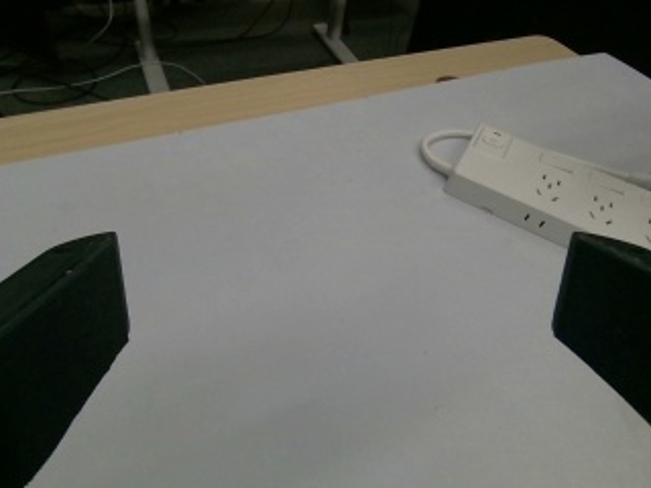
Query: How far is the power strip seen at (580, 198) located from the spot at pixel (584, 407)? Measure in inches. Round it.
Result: 7 inches
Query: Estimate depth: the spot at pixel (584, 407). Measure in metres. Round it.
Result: 0.28 metres
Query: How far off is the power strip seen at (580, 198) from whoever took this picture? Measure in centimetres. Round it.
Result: 38 centimetres
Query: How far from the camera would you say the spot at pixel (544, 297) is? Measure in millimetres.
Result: 335 millimetres
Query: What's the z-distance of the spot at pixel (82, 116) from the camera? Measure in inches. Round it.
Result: 17 inches
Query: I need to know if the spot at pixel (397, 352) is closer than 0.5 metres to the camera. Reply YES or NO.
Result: YES
